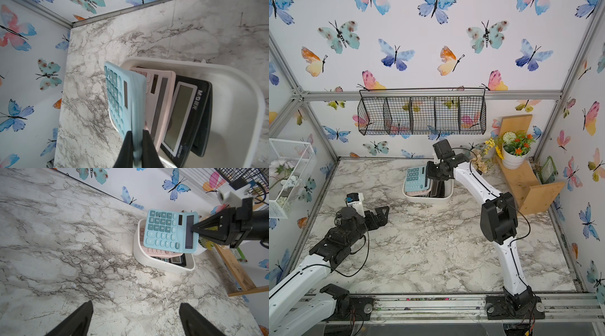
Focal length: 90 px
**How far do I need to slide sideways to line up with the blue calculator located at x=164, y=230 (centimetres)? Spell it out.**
right eight centimetres

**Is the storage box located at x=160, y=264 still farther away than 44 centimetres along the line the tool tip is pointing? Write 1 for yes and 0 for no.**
0

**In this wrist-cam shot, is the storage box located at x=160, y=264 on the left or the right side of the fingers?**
right

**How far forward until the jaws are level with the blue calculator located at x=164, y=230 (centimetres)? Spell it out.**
nineteen centimetres

